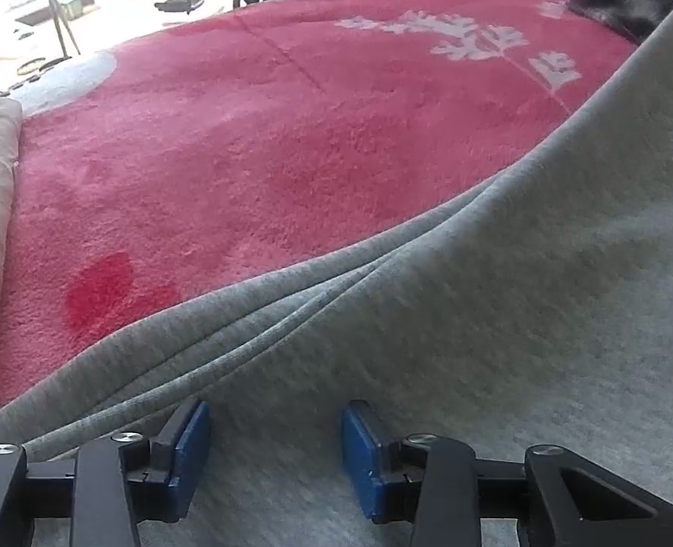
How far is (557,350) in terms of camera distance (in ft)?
0.539

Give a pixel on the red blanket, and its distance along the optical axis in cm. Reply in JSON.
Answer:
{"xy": [275, 123], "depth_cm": 30.2}

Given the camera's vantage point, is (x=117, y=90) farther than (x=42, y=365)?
Yes

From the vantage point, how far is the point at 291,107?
31.3cm

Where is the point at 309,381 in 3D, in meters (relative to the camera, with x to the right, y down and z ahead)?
(-0.007, 0.030, 0.158)

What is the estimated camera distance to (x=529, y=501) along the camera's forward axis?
8.6 cm

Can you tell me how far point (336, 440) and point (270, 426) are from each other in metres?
0.018

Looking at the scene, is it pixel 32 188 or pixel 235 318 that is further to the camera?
pixel 32 188

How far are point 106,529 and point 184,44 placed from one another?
0.402 meters

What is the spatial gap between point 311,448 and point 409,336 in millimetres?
44

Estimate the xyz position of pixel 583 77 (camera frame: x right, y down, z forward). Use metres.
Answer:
(0.156, -0.121, 0.321)

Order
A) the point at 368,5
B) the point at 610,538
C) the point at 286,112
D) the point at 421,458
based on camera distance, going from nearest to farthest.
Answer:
the point at 610,538
the point at 421,458
the point at 286,112
the point at 368,5

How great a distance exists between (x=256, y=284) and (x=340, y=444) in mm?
63

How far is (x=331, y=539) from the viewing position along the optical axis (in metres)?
0.131

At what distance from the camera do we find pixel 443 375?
0.161 meters

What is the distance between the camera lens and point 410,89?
0.319 meters

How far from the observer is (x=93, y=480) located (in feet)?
0.269

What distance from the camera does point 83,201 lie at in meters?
0.264
